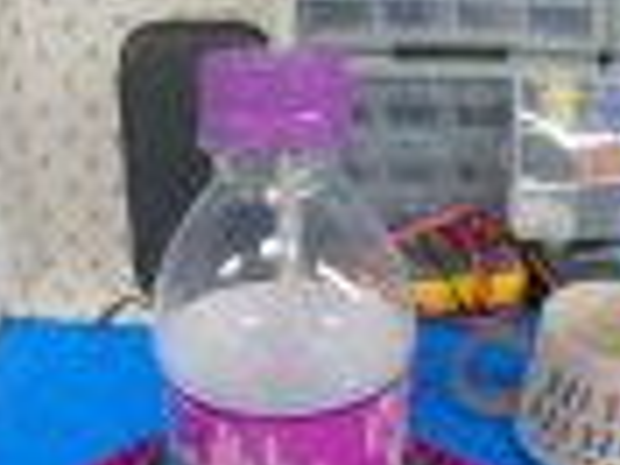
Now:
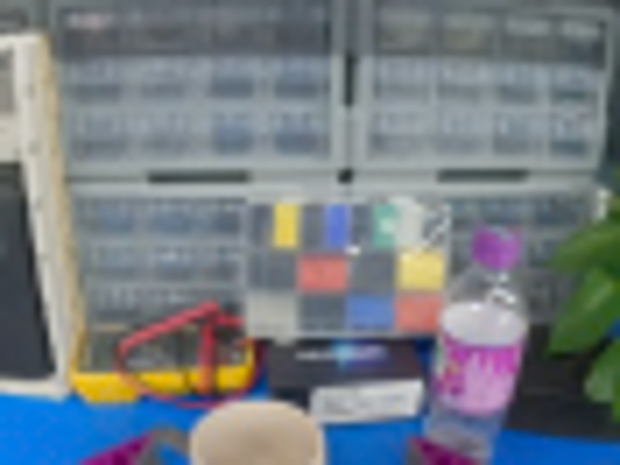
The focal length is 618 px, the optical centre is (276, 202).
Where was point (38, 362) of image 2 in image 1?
hidden
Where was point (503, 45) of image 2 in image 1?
out of view
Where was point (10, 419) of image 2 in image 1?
hidden
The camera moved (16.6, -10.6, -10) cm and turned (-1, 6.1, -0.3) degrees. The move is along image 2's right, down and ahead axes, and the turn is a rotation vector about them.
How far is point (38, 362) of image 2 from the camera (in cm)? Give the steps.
Same point in image 1: hidden, so can't triangulate
Depth ≈ 56.2 cm
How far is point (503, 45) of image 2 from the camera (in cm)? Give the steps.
Same point in image 1: out of view, so can't triangulate
Depth ≈ 55.6 cm
